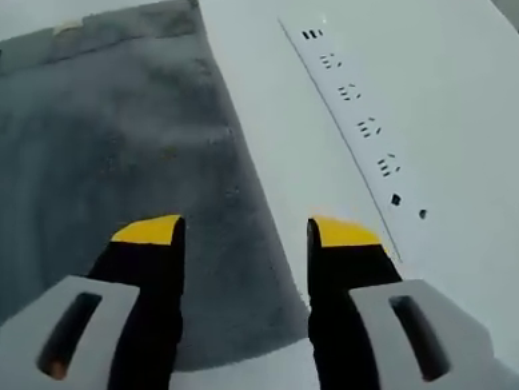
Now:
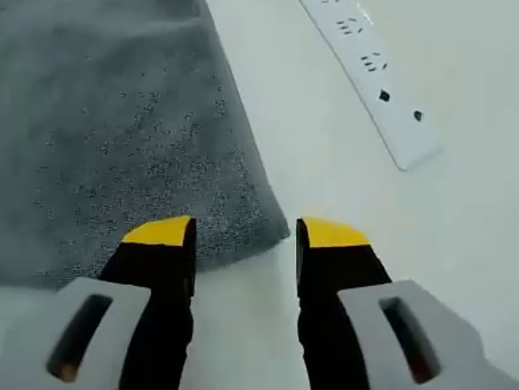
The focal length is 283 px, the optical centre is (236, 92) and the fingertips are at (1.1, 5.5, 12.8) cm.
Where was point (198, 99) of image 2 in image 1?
[229, 224]
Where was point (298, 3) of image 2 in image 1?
[320, 102]
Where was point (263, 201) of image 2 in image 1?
[287, 305]
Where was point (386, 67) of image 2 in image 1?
[399, 170]
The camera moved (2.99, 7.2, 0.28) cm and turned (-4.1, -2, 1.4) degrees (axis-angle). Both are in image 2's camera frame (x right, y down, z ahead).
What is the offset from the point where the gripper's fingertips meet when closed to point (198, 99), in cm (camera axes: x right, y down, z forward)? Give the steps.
Same point in image 1: (229, 224)
Lens distortion: too large to triangulate
Depth by eye ~ 19.7 cm
Right of the camera = (x - centre x) * depth / focal length = (198 - 236) * 19.7 / 283 = -2.6 cm
Down from the camera = (y - centre y) * depth / focal length = (99 - 92) * 19.7 / 283 = 0.5 cm
From the fingertips = (right, down, depth) - fingertips = (-2.6, 0.5, 19.7) - (1.1, 5.5, 12.8) = (-3.7, -5.0, 6.9) cm
Is that point where the fingertips would close? no
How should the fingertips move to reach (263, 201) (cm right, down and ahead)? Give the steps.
Same point in image 1: (287, 305)
Lens distortion: too large to triangulate
Depth by eye ~ 16.1 cm
Right of the camera ~ 1.6 cm
Down from the camera ~ 6.5 cm
From the fingertips = (right, down, depth) - fingertips = (1.6, 6.5, 16.1) - (1.1, 5.5, 12.8) = (0.5, 1.0, 3.3) cm
Is that point where the fingertips would close? no
